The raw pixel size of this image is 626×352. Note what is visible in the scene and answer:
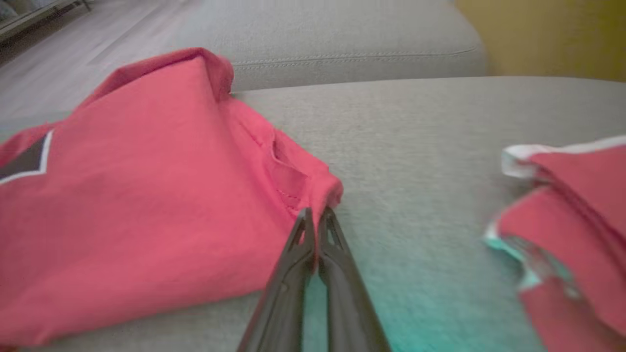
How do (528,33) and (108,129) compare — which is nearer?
(108,129)

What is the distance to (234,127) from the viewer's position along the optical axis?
16.8 centimetres

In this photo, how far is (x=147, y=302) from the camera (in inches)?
3.75

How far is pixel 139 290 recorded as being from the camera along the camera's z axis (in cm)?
9.5

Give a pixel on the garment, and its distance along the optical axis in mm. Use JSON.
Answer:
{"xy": [146, 171], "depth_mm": 125}

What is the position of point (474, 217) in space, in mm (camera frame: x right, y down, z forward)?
(83, 11, 123)

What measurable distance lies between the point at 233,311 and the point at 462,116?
201 millimetres

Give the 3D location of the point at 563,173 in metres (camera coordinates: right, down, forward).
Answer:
(0.108, -0.010, 0.100)

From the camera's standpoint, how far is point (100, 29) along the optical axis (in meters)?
1.655

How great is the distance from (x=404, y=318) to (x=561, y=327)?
0.059m

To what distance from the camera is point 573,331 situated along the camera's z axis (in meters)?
0.084

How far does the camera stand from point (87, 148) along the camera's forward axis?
0.134 metres

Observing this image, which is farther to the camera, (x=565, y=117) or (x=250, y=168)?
(x=565, y=117)

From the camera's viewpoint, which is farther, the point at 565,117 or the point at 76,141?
the point at 565,117

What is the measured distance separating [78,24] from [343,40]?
8.744 ft

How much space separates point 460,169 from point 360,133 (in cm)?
6.9

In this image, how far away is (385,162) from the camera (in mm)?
152

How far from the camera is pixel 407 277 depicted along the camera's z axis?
10.7 centimetres
